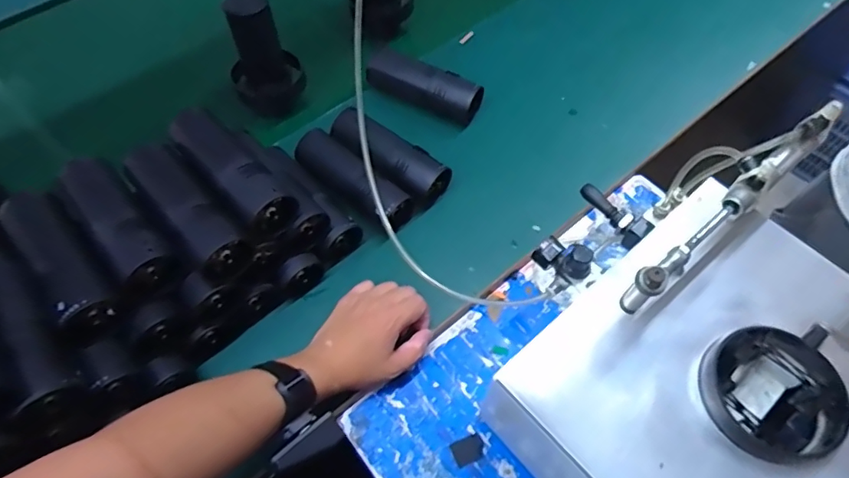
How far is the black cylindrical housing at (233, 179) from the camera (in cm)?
54.1
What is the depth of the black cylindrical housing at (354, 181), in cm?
65.6
